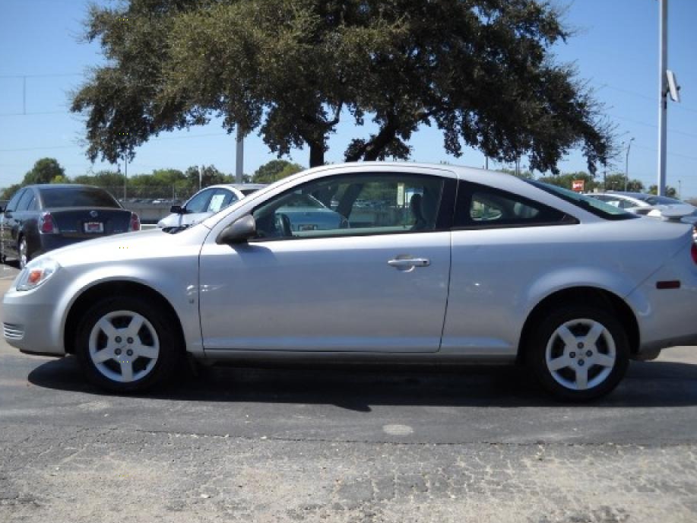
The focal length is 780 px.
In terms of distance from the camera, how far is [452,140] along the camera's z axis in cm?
2249

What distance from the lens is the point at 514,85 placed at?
782 inches

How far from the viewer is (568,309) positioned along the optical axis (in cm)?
530

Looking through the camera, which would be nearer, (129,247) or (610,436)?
(610,436)

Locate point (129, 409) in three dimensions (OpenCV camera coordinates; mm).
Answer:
(-1458, 985, 5204)

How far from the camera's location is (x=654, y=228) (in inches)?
214

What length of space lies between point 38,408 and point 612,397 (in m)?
3.99

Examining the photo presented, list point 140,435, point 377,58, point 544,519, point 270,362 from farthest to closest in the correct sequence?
point 377,58 > point 270,362 > point 140,435 > point 544,519

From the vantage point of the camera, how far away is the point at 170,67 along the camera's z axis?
1915 centimetres

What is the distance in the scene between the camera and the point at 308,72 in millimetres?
17652

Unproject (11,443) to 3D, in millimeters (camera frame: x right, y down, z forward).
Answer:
(-1931, 1044, 4486)

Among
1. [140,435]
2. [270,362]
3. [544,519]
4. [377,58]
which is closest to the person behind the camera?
[544,519]

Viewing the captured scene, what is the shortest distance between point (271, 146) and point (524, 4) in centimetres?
794

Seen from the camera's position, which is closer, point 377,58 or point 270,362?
point 270,362

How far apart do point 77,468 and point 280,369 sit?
2444mm

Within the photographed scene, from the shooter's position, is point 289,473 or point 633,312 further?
point 633,312

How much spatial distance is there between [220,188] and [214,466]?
848 cm

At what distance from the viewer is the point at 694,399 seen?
5.55 m

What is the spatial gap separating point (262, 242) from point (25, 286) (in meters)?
1.78

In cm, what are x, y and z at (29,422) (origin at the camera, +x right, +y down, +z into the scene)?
(-200, 101, 490)

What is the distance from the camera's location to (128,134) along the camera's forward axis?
77.5 feet

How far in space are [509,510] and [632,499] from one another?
2.03 feet

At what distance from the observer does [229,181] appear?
58751 mm
